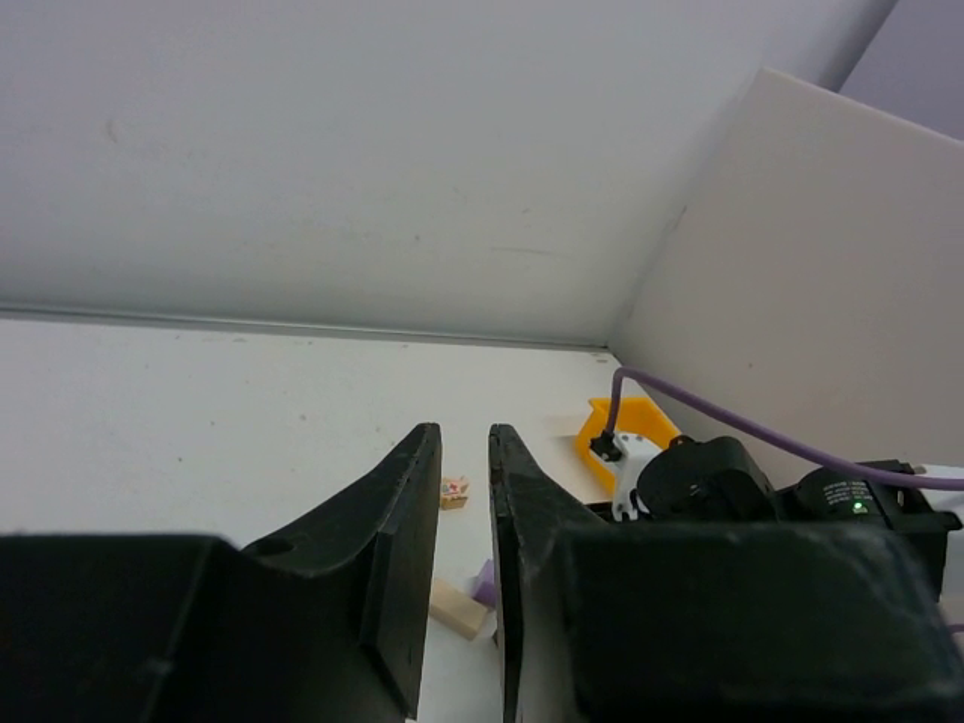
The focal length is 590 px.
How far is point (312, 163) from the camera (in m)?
0.709
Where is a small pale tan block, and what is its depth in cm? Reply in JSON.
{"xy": [454, 609], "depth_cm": 52.3}
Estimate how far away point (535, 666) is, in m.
0.062
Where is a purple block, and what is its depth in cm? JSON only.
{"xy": [479, 586], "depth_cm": 55.7}
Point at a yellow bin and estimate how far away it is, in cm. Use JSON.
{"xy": [640, 417], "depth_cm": 83.7}
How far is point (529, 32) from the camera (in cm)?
71.7
